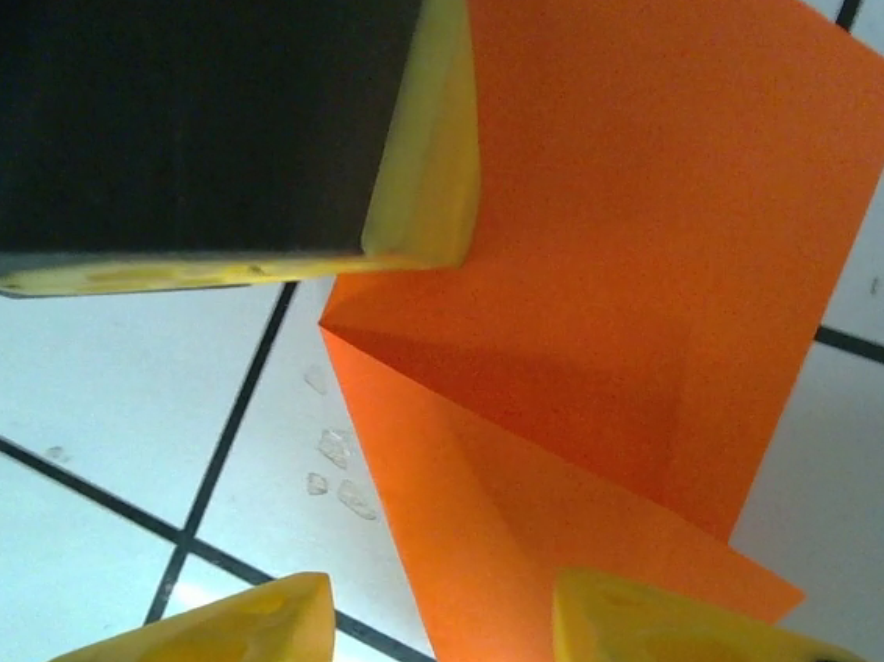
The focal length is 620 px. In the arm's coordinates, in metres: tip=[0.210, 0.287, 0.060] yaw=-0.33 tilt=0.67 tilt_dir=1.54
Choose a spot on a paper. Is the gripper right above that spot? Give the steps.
Paper: at (631, 261)
Going straight down, the gripper lands at: (479, 570)
Offset right in the image ≈ 0.034 m
Offset up in the image ≈ 0.064 m
Image right, in the arm's axes = (cos(yaw), sin(yaw)) = (cos(-0.33), sin(-0.33)) = (0.946, -0.324)
Image up, in the arm's axes = (-sin(yaw), cos(yaw)) = (0.324, 0.946)
Move = offset right × image right + offset up × image up = 0.034 × (0.946, -0.324) + 0.064 × (0.324, 0.946) = (0.053, 0.050) m
New position = tip + move = (0.210, 0.287) + (0.053, 0.050) = (0.263, 0.337) m
Distance to move = √(0.053² + 0.050²) = 0.073 m
Lined up (within 0.02 m)? 0.073 ≥ 0.02, so no
